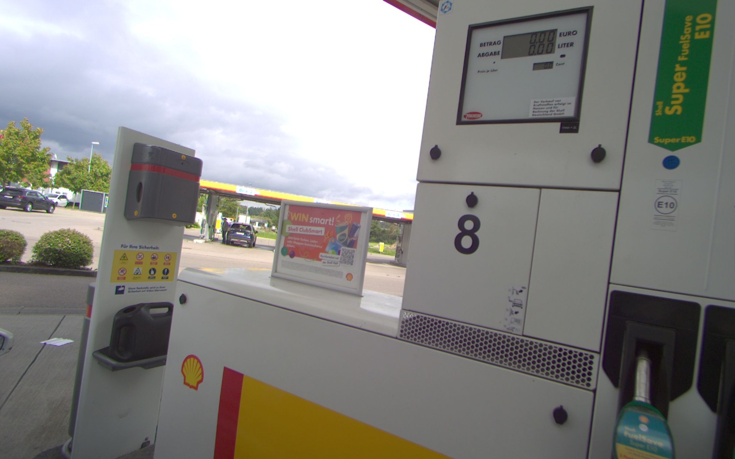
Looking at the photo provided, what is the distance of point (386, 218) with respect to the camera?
28699 millimetres

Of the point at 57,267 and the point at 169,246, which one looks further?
the point at 57,267

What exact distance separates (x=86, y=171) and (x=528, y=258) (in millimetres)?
50067

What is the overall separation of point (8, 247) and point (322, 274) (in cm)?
1036

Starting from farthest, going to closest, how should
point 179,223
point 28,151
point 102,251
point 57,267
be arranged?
1. point 28,151
2. point 102,251
3. point 57,267
4. point 179,223

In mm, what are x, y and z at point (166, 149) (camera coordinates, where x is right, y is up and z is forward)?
(-1140, 490, 2123)

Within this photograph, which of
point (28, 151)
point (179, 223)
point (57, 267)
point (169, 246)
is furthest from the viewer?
point (28, 151)

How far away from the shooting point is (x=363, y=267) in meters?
22.8

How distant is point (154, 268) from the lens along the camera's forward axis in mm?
11548

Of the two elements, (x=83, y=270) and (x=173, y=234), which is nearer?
(x=173, y=234)

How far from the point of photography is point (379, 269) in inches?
922

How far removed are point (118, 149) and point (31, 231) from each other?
20.2 metres

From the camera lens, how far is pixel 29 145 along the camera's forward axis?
107 ft

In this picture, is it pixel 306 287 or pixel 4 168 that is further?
pixel 4 168

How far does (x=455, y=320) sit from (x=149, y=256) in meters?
11.6

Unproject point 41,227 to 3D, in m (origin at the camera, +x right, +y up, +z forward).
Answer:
(-16.58, 0.62, 19.12)

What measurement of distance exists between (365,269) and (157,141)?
66.8 feet

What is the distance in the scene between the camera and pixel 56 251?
7.88 m

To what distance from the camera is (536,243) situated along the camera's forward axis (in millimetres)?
27226

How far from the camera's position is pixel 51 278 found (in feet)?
23.9

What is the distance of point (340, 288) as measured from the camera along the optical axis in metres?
13.2

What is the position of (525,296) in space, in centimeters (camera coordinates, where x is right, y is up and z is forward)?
(783, -273, 1897)

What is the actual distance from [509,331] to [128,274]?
9763 mm
